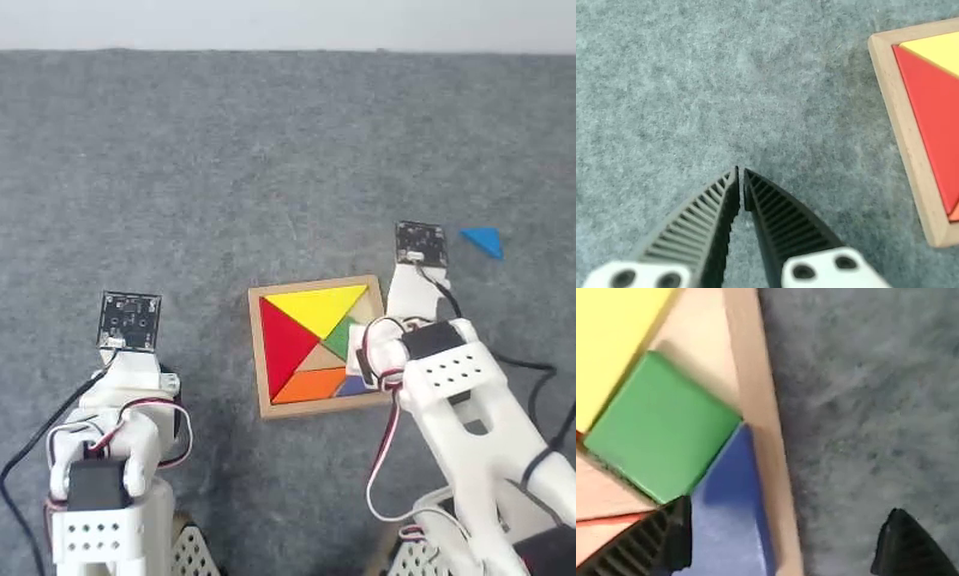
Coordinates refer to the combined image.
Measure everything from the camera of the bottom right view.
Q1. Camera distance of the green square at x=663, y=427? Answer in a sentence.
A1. The depth of the green square at x=663, y=427 is 13.5 centimetres.

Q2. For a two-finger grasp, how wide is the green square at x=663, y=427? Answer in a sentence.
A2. The estimated width of the green square at x=663, y=427 is 3.5 centimetres.

